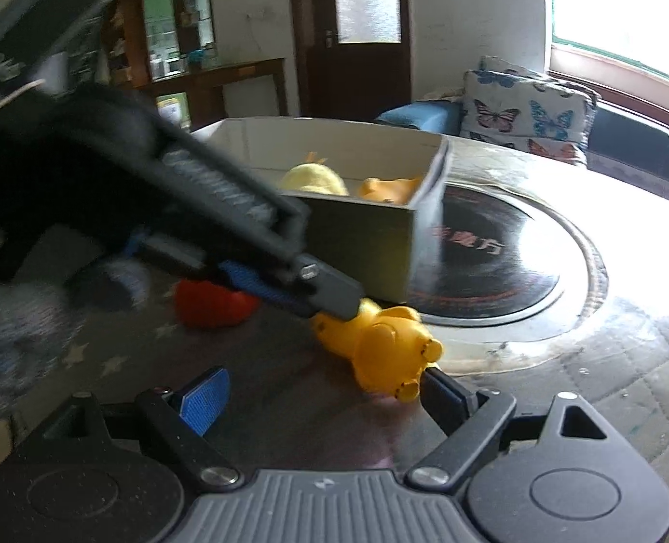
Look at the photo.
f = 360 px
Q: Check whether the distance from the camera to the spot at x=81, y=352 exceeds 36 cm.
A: no
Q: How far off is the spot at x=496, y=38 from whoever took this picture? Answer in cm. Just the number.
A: 145.9
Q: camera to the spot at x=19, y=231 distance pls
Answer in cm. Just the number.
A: 7.8
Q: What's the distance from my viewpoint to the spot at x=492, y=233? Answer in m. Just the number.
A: 0.313
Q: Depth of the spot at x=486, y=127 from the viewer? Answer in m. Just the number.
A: 1.413
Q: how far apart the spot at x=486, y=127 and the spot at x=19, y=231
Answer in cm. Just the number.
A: 166.8
